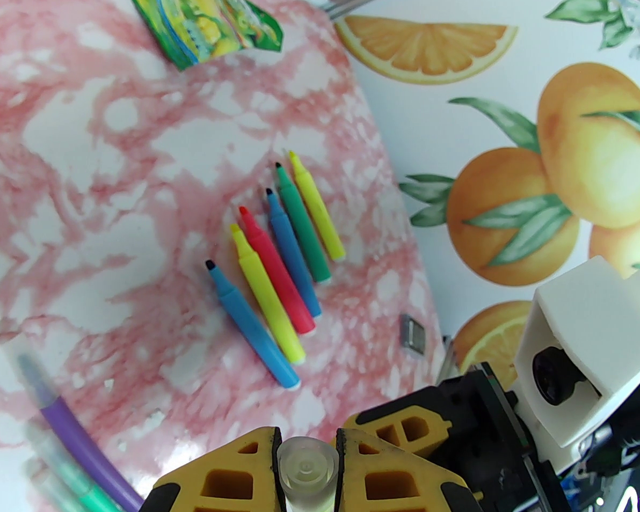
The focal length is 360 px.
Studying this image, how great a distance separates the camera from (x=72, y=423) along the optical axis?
0.422ft

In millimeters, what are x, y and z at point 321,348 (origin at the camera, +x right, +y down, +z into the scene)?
(2, 86, 333)

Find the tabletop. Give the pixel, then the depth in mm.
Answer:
[80,150], 173 mm

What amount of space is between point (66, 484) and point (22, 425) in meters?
0.037

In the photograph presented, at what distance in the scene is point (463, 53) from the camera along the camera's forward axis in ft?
1.769

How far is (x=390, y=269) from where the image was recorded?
0.504 meters

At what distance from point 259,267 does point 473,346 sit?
0.613 meters

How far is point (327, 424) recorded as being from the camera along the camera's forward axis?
316 millimetres

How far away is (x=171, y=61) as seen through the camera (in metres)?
0.243

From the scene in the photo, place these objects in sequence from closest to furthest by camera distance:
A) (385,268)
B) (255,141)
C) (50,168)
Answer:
(50,168), (255,141), (385,268)

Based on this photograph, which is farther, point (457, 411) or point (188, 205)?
point (188, 205)

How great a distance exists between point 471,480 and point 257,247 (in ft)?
0.711

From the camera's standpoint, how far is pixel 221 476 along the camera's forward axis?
0.065 metres

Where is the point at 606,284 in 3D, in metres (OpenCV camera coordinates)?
(0.081, 0.007, 0.077)

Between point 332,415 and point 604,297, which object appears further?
point 332,415

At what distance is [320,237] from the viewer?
0.365 meters

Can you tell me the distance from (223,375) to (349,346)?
0.172m

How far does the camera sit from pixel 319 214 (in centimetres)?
35.2
